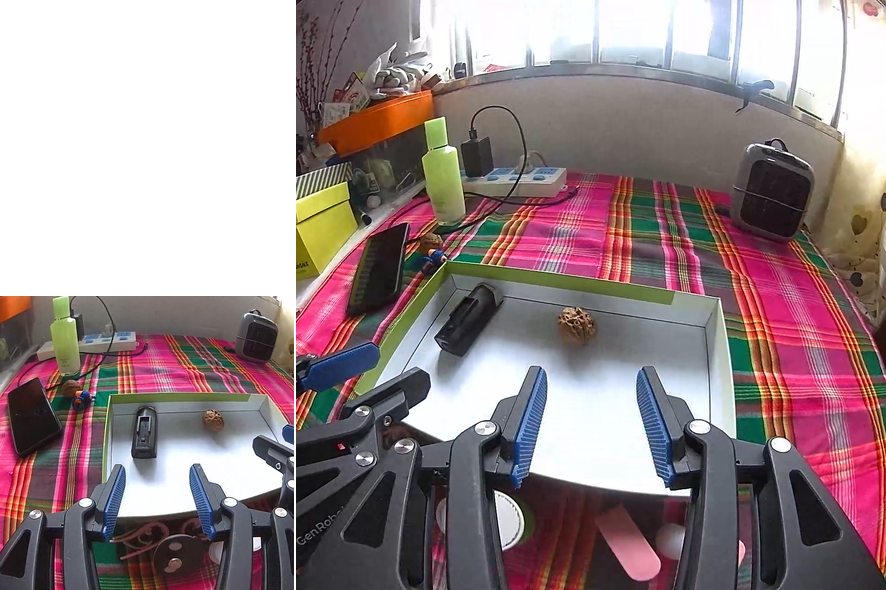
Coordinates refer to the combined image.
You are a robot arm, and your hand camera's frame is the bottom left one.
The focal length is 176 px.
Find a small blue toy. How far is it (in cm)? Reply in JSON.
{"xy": [82, 398], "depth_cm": 23.0}
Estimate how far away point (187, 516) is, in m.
0.13
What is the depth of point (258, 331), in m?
0.35
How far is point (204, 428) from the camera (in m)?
0.23
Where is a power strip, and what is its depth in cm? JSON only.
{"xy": [106, 340], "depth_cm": 37.4}
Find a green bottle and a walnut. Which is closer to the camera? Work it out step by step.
Green bottle: at (65, 339), depth: about 24.9 cm
Walnut: at (213, 420), depth: about 21.3 cm
Compare the depths: 21.3 < 24.9
Closer: walnut
